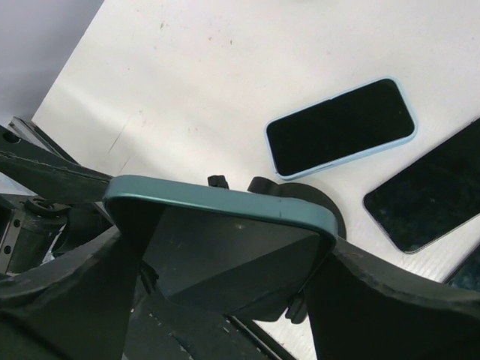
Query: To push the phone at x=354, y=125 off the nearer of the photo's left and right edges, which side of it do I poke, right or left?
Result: left
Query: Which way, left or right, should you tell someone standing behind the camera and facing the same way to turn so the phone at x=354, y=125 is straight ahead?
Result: right
